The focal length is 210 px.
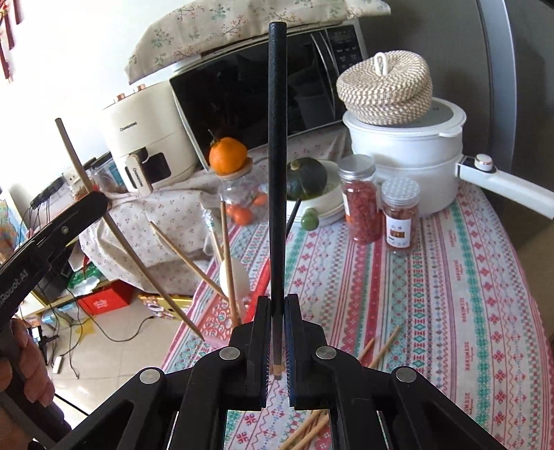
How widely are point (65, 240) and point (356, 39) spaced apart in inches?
26.30

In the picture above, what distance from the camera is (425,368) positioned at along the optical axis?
247mm

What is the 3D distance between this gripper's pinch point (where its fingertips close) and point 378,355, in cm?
23.5

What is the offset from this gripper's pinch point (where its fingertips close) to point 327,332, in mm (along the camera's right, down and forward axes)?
(68, 104, 207)

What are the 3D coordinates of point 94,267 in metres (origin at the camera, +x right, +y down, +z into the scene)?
(-0.655, 0.122, 0.733)

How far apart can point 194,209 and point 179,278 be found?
0.977ft

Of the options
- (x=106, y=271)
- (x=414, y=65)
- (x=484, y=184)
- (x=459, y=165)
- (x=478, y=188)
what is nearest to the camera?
(x=414, y=65)

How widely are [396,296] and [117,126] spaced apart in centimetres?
73.5

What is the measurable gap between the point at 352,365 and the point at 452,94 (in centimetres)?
67.1

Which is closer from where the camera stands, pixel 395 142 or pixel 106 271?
pixel 395 142

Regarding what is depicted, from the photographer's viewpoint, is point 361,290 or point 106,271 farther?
point 106,271

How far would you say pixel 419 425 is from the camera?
0.143 feet

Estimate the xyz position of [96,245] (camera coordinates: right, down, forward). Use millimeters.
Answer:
(-568, 39, 650)

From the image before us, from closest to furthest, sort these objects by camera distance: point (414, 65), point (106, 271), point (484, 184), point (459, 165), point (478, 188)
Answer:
point (414, 65)
point (484, 184)
point (459, 165)
point (478, 188)
point (106, 271)

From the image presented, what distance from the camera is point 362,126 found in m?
0.386

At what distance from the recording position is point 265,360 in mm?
76

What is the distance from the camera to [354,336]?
319 millimetres

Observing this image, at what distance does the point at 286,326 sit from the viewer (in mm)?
97

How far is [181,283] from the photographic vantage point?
0.822 metres

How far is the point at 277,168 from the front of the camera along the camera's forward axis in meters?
0.091

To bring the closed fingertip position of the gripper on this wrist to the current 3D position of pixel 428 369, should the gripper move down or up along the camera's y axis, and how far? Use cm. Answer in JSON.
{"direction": "down", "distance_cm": 13.3}

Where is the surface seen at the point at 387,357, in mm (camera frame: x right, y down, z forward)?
(140, 160, 278)

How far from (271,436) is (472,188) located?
0.598m

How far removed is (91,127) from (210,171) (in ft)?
1.960

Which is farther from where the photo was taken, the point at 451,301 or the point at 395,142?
the point at 395,142

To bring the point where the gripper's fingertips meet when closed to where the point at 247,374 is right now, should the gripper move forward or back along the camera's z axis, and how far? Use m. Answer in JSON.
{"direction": "back", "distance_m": 0.058}

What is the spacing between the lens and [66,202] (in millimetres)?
811
